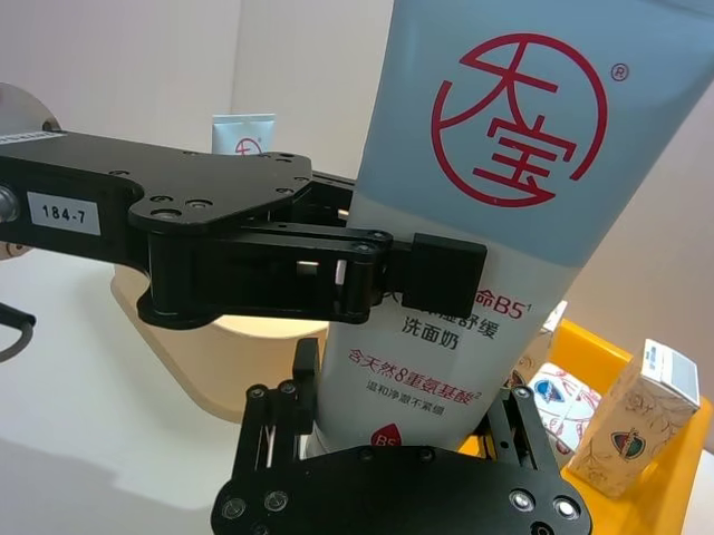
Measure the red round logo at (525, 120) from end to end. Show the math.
Real size ≈ 3.2 cm
Edge pixels: (432, 120), (607, 120)
Size in the image = 607 - 432 = 175 px
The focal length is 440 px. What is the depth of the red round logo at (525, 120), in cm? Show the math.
Depth = focal length * real size / size in the image = 440 * 3.2 / 175 = 8.0 cm
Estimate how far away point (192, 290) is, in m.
0.09
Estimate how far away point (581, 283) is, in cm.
44.0
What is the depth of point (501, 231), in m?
0.09
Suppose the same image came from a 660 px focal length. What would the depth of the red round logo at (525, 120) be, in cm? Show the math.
Depth = focal length * real size / size in the image = 660 * 3.2 / 175 = 12.1 cm
